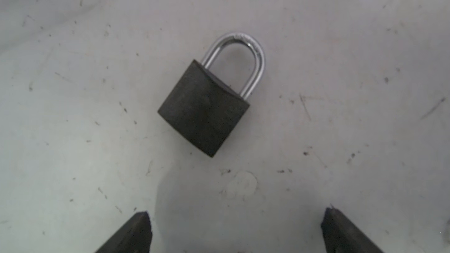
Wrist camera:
To grasp the padlock at (202, 109), what opening width is needed?
=> approx. 3.1 cm
How long is the padlock at (202, 109) at its longest point?
=> approx. 5.1 cm
Give me the range from the camera to the steel shackle at (241, 38).
=> approx. 9.6 cm
